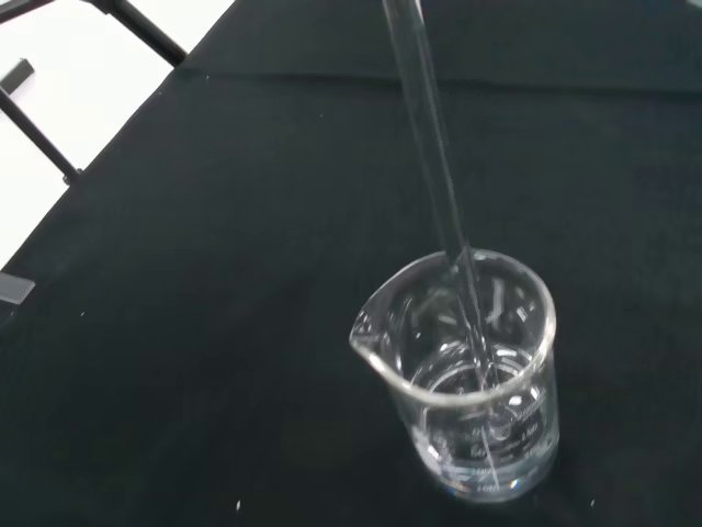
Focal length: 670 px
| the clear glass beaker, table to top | 9.6 centimeters |
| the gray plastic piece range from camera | 46.3 centimeters |
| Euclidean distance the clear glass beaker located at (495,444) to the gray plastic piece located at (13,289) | 36.0 centimeters |
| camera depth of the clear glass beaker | 24.8 centimeters |
